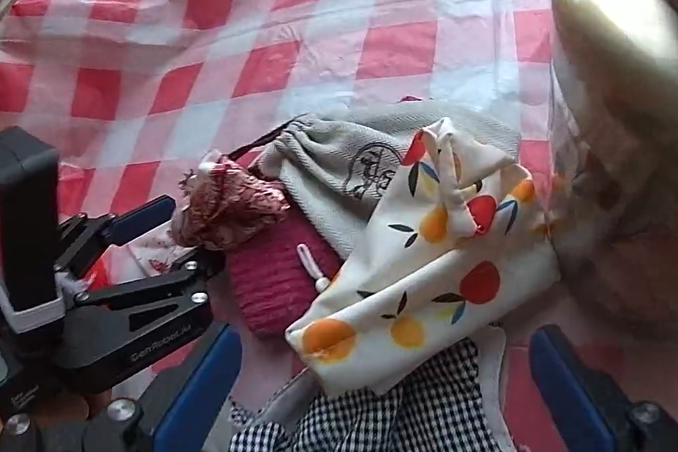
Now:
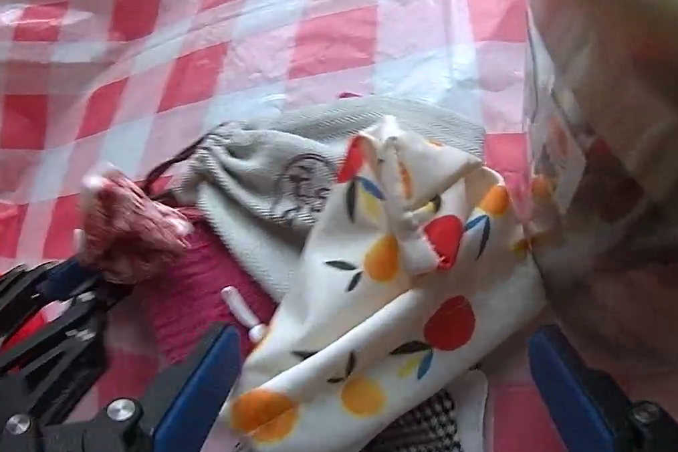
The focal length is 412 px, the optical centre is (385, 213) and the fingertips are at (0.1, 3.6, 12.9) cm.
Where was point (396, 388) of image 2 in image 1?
[435, 328]
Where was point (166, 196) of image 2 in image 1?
[253, 170]
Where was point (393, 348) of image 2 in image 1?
[435, 296]
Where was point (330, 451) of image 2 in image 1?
[376, 377]
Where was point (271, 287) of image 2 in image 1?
[339, 246]
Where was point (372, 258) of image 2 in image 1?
[426, 223]
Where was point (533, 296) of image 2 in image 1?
[548, 271]
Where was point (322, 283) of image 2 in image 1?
[385, 240]
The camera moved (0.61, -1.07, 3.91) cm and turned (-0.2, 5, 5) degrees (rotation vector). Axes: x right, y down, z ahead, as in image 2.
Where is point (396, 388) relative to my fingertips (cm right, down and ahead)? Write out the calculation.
Match in image 1: (435, 328)
Lens distortion: too large to triangulate
Estimated depth ≈ 12.0 cm
Right of the camera ≈ 0.3 cm
Down from the camera ≈ 5.4 cm
From the fingertips = (right, down, depth) − fingertips = (0.3, 5.4, 12.0) − (0.1, 3.6, 12.9) = (0.2, 1.8, -0.9) cm
Would the fingertips close on that exact spot? maybe
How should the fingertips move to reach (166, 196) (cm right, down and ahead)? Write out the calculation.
Match in image 1: (253, 170)
Lens distortion: too large to triangulate
Estimated depth ≈ 18.2 cm
Right of the camera ≈ -10.7 cm
Down from the camera ≈ -0.8 cm
From the fingertips = (right, down, depth) − fingertips = (-10.7, -0.8, 18.2) − (0.1, 3.6, 12.9) = (-10.8, -4.4, 5.3) cm
Would the fingertips close on that exact spot? no
